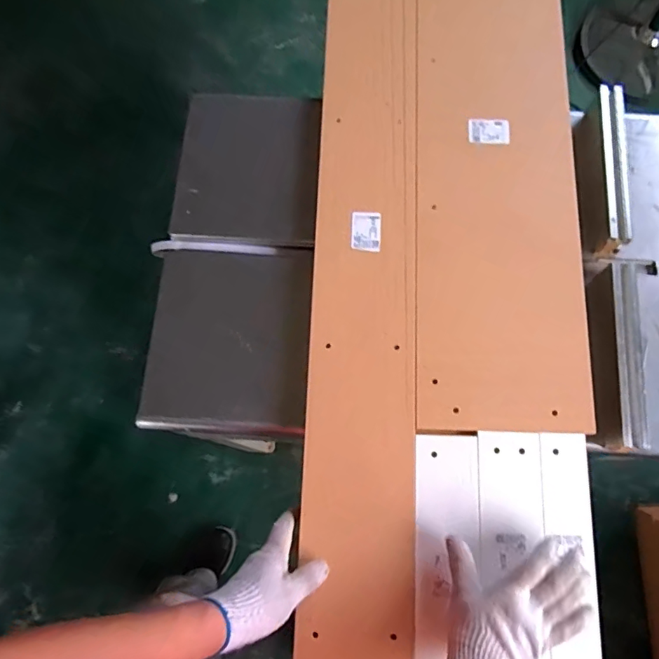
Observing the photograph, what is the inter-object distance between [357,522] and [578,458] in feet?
0.944

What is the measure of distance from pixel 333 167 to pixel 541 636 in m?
0.641

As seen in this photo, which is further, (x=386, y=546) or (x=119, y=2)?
(x=119, y=2)

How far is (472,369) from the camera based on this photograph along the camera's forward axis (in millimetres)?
627

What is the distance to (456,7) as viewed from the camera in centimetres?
80.2

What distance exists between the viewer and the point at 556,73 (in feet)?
2.490

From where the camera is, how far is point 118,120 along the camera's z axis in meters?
1.815

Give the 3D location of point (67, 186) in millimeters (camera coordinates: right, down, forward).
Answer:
(-850, -459, 1746)

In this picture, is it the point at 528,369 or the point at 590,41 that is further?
the point at 590,41

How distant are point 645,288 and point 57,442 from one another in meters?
1.482

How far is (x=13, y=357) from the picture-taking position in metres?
1.441

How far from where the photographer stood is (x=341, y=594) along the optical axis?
0.568 meters

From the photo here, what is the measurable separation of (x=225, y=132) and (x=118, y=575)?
114.8 cm

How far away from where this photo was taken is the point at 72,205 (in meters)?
1.705

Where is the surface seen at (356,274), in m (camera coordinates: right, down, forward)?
(0.041, -0.073, 0.688)

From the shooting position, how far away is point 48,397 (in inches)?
57.61

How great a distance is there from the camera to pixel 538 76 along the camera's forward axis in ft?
2.494

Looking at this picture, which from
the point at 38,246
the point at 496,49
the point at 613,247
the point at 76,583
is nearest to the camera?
the point at 613,247

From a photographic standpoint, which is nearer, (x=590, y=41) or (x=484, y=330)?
(x=484, y=330)

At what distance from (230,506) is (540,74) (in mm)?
1218

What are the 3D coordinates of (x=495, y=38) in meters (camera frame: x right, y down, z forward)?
(0.263, -0.448, 0.786)

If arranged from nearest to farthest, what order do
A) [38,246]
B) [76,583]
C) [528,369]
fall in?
[528,369]
[76,583]
[38,246]

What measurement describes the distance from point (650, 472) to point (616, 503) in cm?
16.1
